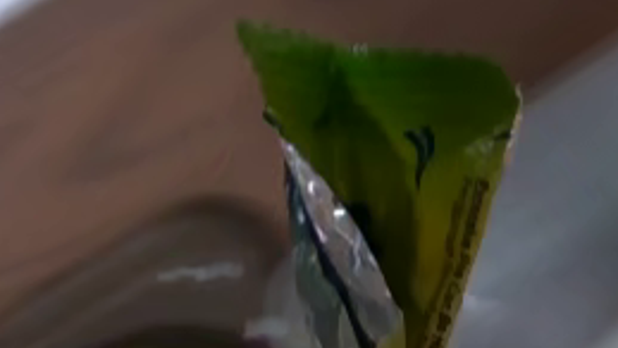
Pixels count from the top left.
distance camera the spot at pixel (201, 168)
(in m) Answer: I'd estimate 0.350 m.
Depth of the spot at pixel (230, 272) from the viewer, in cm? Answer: I'd estimate 32.2 cm.
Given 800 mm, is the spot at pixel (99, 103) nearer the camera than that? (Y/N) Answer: Y.
